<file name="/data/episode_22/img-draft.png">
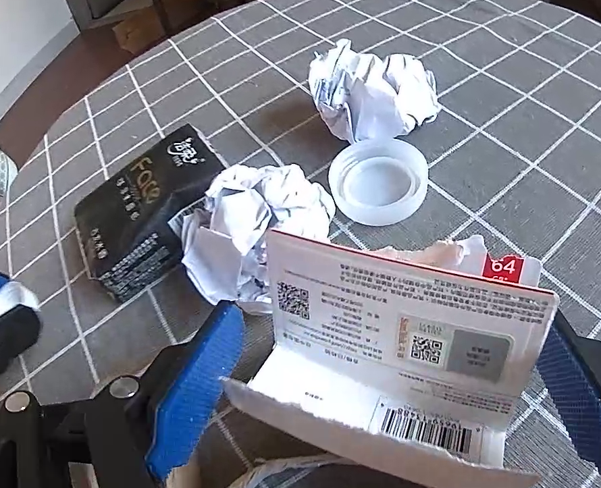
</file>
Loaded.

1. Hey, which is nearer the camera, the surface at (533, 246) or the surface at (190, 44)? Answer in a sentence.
Of the surface at (533, 246) and the surface at (190, 44), nearest the camera position is the surface at (533, 246).
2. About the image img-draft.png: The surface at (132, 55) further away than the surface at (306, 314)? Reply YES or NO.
YES
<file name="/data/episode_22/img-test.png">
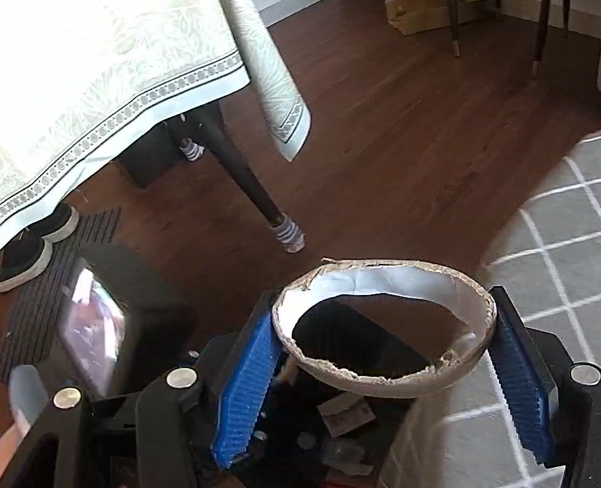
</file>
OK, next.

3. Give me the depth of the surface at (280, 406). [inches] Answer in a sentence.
The surface at (280, 406) sits 23.4 inches from the camera.
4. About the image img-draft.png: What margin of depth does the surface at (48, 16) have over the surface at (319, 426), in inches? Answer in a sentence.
The front-to-back separation from the surface at (319, 426) back to the surface at (48, 16) is 64.7 inches.
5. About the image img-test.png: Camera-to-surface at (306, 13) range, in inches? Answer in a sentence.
From where the picture was taken, the surface at (306, 13) is about 74.6 inches away.
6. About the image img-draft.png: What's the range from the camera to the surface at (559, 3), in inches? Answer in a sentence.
The surface at (559, 3) appears at a camera distance of 43.8 inches.
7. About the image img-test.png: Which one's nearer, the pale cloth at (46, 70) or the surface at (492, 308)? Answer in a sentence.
Depth-wise, of the pale cloth at (46, 70) and the surface at (492, 308), the nearer is the surface at (492, 308).
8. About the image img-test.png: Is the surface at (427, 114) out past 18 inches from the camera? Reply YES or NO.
YES
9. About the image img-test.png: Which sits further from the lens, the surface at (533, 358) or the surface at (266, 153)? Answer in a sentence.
Between the surface at (266, 153) and the surface at (533, 358), the greater distance from the camera belongs to the surface at (266, 153).
